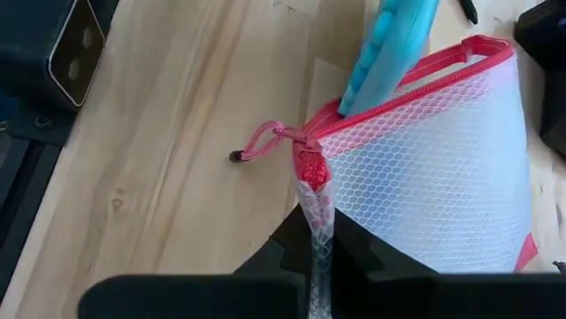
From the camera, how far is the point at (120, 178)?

16.2cm

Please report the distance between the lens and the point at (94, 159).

15.9cm

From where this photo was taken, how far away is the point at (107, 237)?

15.5cm

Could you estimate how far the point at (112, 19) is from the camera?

17.6cm

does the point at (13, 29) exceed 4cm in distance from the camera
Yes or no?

yes

